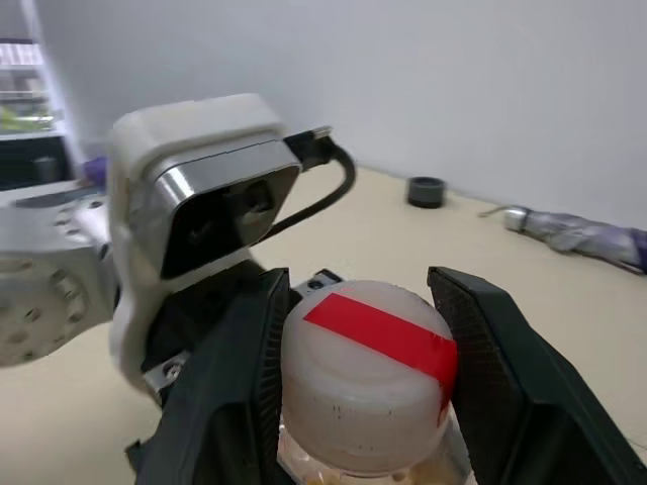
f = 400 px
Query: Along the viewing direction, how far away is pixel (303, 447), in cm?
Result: 8.4
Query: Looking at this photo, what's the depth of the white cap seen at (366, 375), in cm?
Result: 7.5
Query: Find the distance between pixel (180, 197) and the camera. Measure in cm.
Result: 9.4
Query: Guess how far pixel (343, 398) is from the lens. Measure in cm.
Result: 7.4
